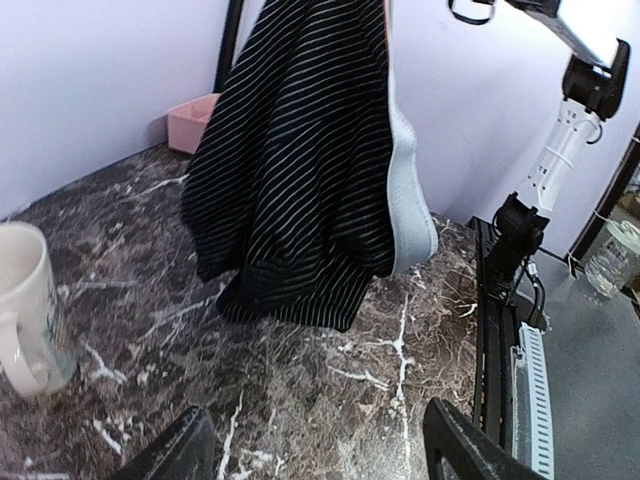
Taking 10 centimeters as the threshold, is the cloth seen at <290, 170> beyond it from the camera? Yes
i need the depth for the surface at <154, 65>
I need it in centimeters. 60.0 centimeters or so.
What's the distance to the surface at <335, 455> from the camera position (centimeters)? Approximately 27.0 centimeters.
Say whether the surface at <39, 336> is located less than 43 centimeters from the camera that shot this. Yes
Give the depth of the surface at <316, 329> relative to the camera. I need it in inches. Its depth is about 15.4 inches.
